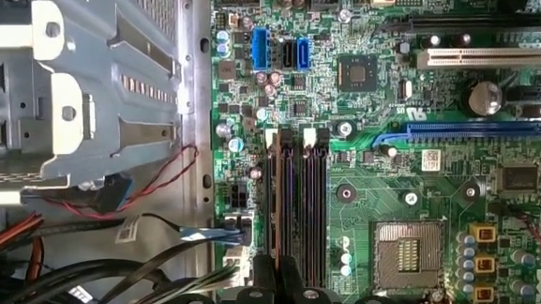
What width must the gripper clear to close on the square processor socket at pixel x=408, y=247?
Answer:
41mm
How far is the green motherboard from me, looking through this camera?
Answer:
220mm
